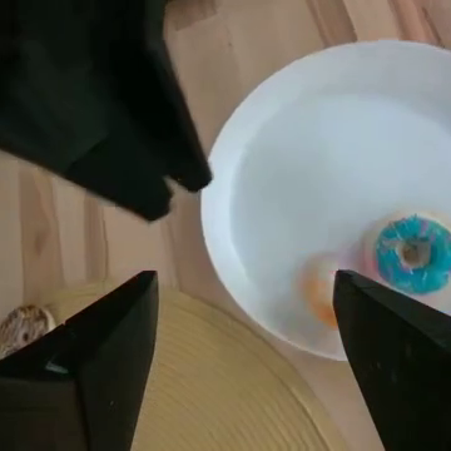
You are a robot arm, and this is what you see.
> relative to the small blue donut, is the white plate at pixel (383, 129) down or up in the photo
Up
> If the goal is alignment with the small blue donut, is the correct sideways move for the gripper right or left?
Right
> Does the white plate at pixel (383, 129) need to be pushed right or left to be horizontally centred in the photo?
Left
